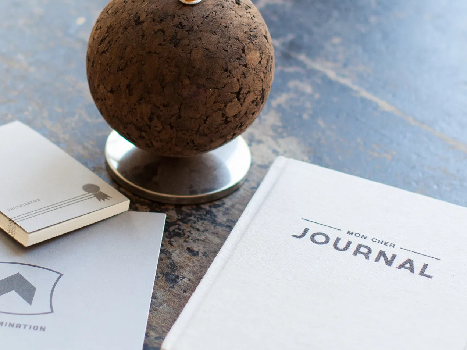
- lens-to-cork sphere distance: 776 millimetres
- length of the silver pedestal base at pixel (178, 172): 94 millimetres
- 3D distance between the silver pedestal base at pixel (178, 172) and the cork sphere at pixel (180, 67): 114 millimetres
